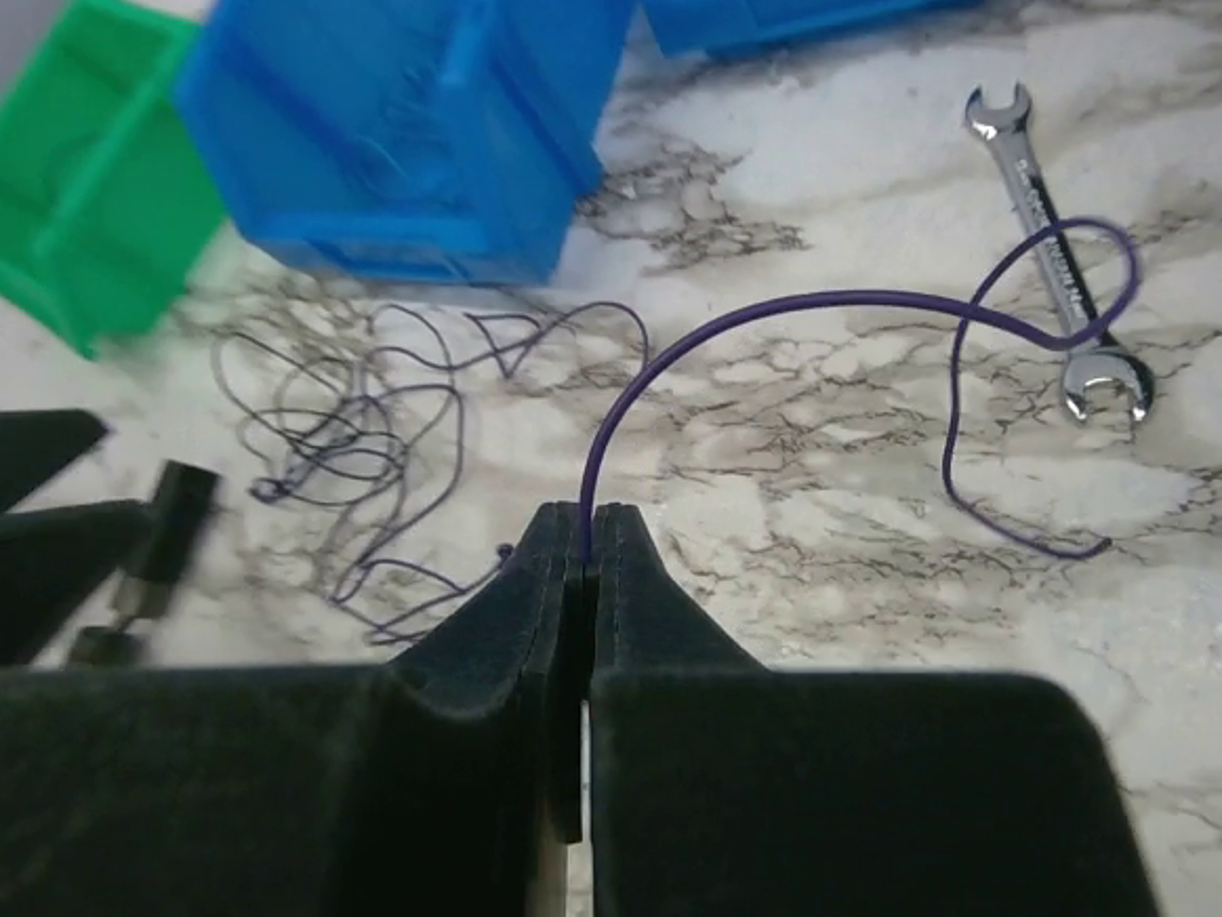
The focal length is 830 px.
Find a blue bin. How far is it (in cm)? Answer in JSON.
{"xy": [396, 80], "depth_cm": 44.4}
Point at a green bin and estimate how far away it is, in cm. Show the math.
Position in the image: (87, 211)
Edge pixels: (5, 97), (209, 238)
Span in the image = sqrt((209 - 5)^2 + (238 - 97)^2) = 248 px
Actual span ≈ 13.2 cm
Depth = focal length * actual span / span in the image = 830 * 13.2 / 248 = 44.2 cm
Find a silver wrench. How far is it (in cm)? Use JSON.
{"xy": [1101, 360], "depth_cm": 28.7}
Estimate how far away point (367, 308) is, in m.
0.419
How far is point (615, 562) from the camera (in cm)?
10.9
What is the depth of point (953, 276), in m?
0.318
